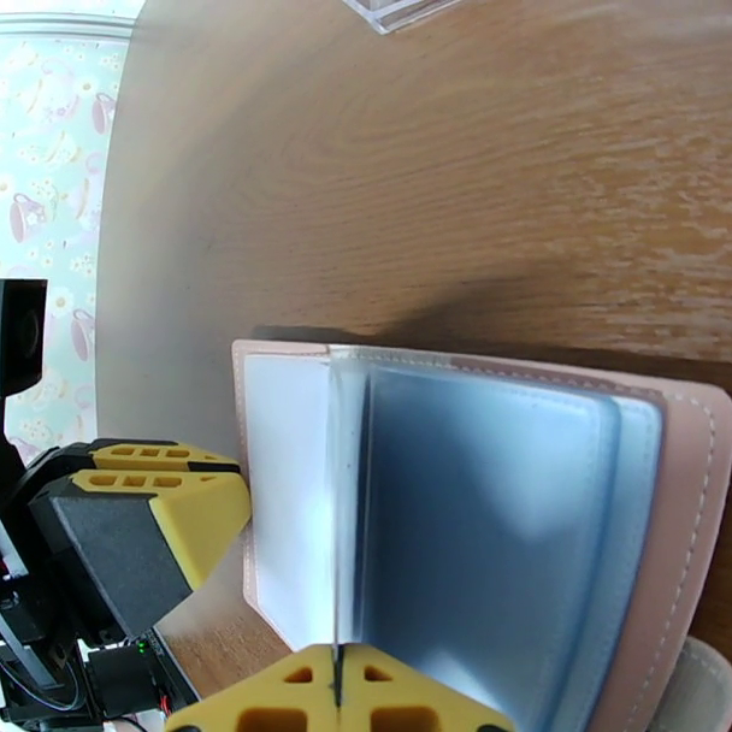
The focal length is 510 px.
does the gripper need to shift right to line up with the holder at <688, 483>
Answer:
yes
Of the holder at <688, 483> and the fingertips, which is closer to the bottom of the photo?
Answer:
the fingertips
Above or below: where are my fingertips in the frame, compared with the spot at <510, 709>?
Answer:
above
